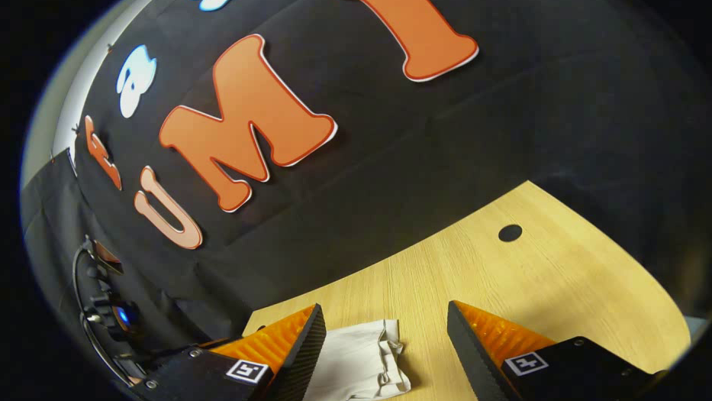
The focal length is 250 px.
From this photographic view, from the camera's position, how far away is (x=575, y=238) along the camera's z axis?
32.4 cm

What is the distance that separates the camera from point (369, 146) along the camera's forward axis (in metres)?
0.466

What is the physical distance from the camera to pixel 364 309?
0.558 metres

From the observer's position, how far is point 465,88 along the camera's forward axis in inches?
15.37

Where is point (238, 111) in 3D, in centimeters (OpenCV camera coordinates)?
(-23.8, -19.8, 41.9)

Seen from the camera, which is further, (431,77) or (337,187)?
(337,187)

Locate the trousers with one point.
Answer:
[357,372]

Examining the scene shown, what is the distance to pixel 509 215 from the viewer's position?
0.519 m

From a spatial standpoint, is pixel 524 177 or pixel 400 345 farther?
pixel 524 177

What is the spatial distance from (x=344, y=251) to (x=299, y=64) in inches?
20.14

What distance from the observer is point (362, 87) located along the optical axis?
400mm

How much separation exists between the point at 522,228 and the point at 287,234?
569 millimetres

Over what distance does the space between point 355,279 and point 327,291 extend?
11.2cm

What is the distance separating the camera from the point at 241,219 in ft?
1.903

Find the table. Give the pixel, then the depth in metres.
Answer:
(575,288), 0.252 metres

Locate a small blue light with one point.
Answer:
(117, 315)

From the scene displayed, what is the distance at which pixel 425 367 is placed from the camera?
31.4cm

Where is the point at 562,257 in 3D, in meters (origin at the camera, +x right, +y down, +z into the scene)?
(0.378, 0.120, 0.320)

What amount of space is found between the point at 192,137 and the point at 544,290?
779 millimetres

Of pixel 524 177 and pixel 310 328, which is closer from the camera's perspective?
pixel 310 328
